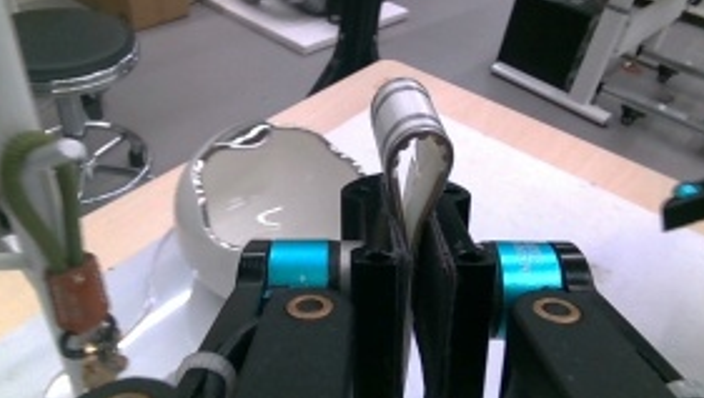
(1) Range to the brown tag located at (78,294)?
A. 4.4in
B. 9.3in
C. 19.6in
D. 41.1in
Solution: B.
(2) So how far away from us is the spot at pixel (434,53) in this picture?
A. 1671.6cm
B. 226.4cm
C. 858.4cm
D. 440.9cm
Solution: B.
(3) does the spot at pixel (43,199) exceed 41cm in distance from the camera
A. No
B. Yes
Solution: A.
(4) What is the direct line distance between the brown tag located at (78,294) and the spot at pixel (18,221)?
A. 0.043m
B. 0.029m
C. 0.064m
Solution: A.
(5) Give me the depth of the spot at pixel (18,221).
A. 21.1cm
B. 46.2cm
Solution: A.
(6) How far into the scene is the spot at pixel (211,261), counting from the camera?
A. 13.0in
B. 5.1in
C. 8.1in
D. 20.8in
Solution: A.
